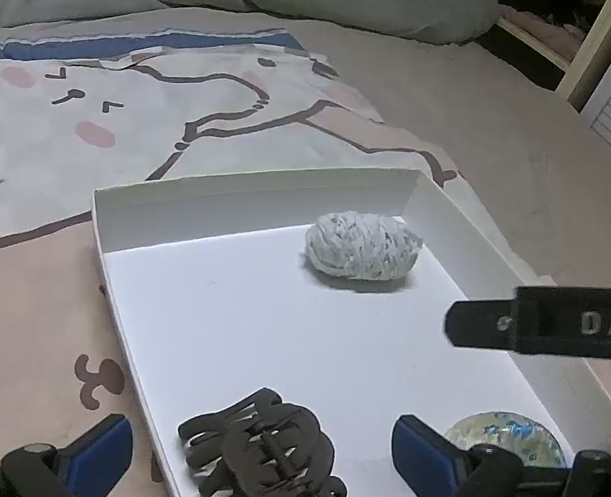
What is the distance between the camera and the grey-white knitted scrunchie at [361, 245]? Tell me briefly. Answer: Approximately 32.8 centimeters.
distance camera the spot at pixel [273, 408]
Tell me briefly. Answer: That's 20.9 centimeters.
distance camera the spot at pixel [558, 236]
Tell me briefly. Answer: 57.0 centimeters.
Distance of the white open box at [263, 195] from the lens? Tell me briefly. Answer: It's roughly 35.0 centimeters from the lens.
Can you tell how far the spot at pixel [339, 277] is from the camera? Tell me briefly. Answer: The depth is 35.3 centimeters.
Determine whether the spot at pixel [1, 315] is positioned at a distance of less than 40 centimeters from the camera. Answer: yes
